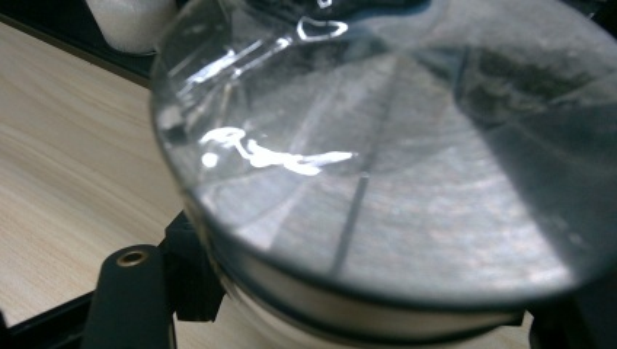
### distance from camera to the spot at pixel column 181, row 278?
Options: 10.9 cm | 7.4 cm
7.4 cm

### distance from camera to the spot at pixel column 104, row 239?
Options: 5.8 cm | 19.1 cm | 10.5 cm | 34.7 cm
19.1 cm

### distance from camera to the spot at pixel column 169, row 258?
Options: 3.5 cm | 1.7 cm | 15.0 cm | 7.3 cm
7.3 cm

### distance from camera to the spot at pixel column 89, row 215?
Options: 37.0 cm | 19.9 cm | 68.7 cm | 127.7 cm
19.9 cm

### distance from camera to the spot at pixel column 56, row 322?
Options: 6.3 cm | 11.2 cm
6.3 cm

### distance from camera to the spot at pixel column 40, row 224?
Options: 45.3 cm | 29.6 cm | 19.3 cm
19.3 cm

